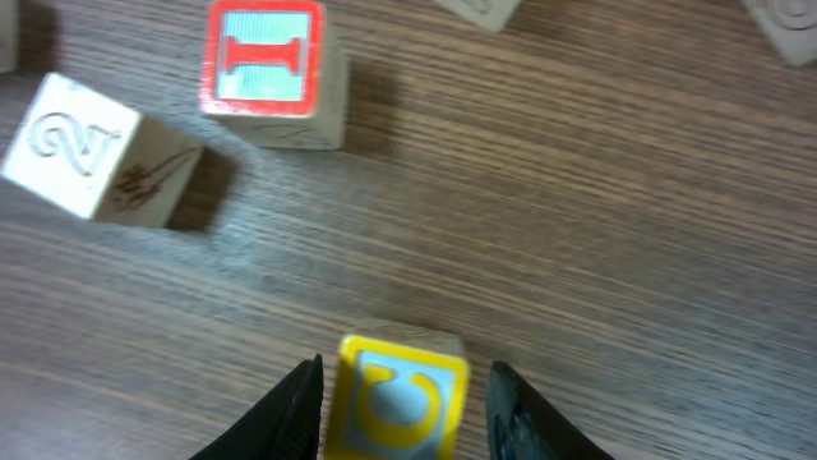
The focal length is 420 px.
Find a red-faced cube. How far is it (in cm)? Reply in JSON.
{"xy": [273, 93], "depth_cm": 10.0}
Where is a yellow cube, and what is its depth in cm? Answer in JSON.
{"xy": [401, 389], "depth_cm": 9.0}
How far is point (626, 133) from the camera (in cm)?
12.3
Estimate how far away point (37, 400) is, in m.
0.13
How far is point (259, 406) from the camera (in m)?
0.07
